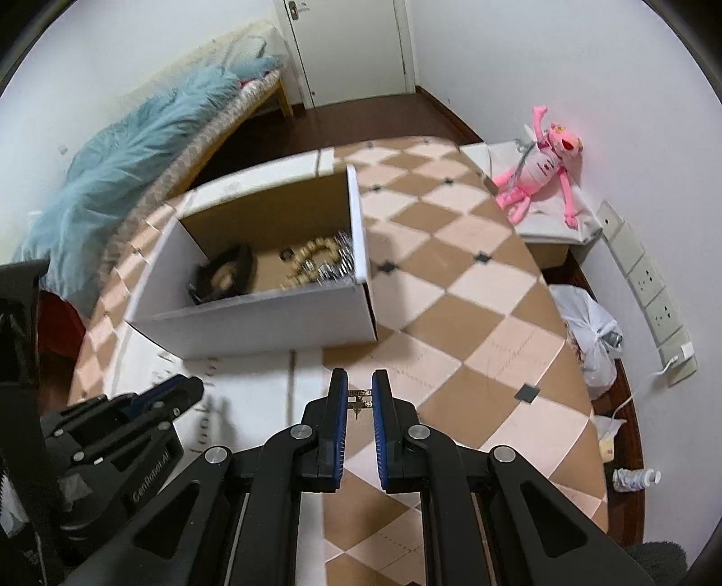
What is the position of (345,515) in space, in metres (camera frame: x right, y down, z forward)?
(-0.008, 0.125, 0.132)

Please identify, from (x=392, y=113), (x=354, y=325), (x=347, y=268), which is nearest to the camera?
(x=354, y=325)

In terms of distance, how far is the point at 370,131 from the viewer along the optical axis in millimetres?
1370

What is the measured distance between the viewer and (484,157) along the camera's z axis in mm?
701

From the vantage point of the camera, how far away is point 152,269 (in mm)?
183

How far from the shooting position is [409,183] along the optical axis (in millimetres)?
291

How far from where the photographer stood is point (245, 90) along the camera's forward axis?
99.5cm

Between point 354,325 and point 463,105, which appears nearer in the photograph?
point 354,325

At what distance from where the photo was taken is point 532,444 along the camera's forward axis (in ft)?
0.432

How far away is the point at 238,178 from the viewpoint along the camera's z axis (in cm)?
37.5

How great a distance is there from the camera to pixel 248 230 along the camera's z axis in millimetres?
242

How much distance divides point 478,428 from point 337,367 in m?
0.102

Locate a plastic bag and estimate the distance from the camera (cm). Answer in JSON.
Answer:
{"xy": [591, 334], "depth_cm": 40.2}

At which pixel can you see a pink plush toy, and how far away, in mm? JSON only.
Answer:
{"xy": [541, 167], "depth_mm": 526}

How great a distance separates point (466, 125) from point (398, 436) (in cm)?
154.7

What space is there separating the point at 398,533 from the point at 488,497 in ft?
0.351

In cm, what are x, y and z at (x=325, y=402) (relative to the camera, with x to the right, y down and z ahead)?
(-1.2, 3.4, 9.5)

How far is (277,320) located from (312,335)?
0.028 m

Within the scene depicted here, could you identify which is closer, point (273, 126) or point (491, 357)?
point (491, 357)
